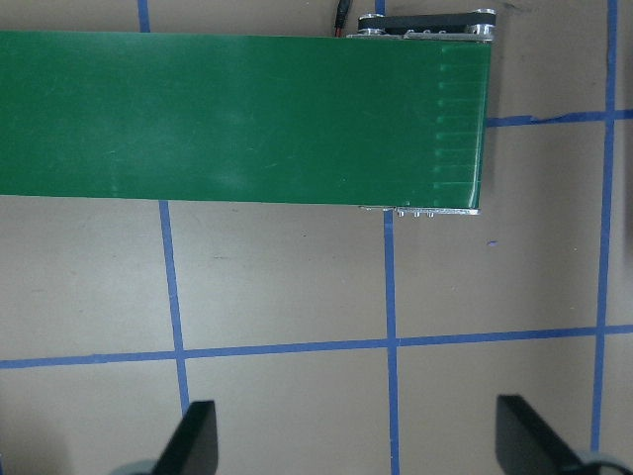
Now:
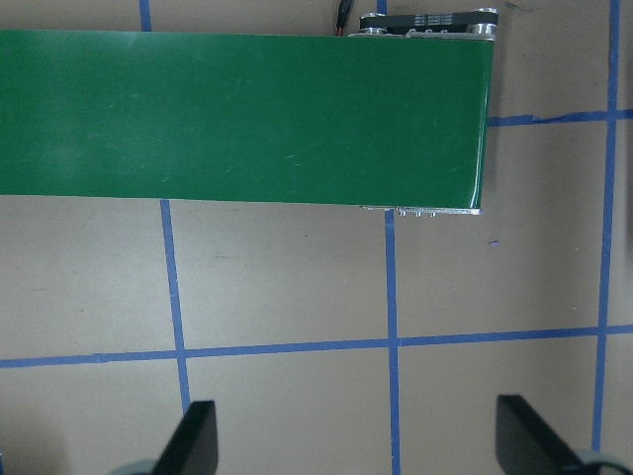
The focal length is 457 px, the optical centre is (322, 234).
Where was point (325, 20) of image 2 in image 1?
[324, 20]
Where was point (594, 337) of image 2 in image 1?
[593, 337]
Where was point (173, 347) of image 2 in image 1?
[172, 348]
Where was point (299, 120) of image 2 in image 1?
[297, 120]
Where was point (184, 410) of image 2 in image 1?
[183, 410]
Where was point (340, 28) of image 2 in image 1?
[339, 28]
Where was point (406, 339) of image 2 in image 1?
[406, 340]
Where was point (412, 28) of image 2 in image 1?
[411, 28]
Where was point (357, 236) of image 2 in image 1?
[356, 236]
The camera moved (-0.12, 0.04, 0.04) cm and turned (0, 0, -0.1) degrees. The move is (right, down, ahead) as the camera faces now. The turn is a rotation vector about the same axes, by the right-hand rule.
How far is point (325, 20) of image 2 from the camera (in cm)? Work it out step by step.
Match in image 1: (324, 20)
Lens distortion: small
Corrected for the turn = (324, 20) rotated by (0, 0, 0.1) degrees = (324, 20)
Parallax in x = 324 - 325 = -1 px, too small to triangulate
Depth ~ 47.0 cm
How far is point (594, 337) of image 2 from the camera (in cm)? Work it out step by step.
Match in image 1: (593, 337)
Lens distortion: small
Corrected for the turn = (593, 337) rotated by (0, 0, 0.1) degrees = (593, 337)
Parallax in x = 593 - 594 = -1 px, too small to triangulate
Depth ~ 53.1 cm
